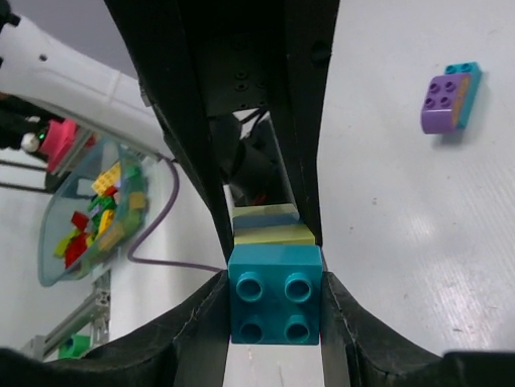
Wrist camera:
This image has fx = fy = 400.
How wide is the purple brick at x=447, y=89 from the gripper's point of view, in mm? 36 millimeters, roughly.
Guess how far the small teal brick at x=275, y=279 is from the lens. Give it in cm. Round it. I'd say 13 centimeters.
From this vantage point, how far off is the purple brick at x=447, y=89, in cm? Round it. Depth: 37 centimeters.
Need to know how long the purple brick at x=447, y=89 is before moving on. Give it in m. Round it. Roughly 0.06 meters at its longest.
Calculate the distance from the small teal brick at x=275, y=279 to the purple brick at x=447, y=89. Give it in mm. I'd say 324 millimeters.
